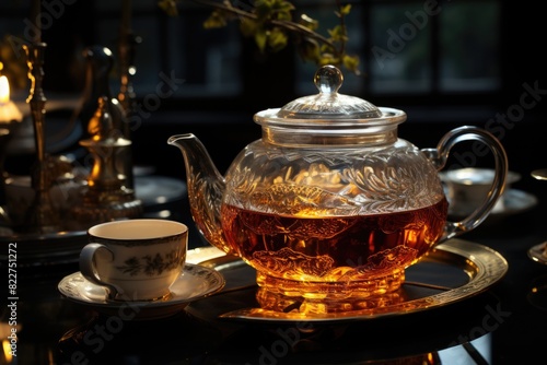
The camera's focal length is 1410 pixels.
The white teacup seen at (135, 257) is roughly 3.3 in across.
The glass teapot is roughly 9.8 in across.
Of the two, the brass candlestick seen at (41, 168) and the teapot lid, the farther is the brass candlestick.
